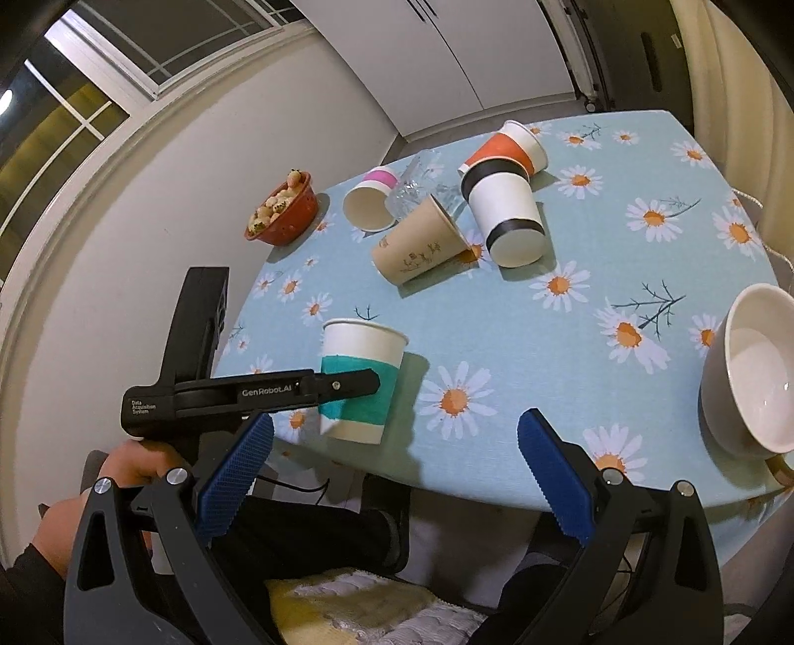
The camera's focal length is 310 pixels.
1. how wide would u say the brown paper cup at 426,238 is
5.6 cm
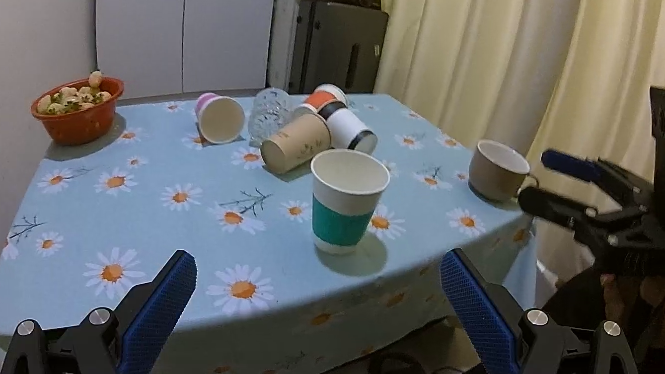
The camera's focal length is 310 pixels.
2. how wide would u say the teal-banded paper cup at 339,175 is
6.0 cm
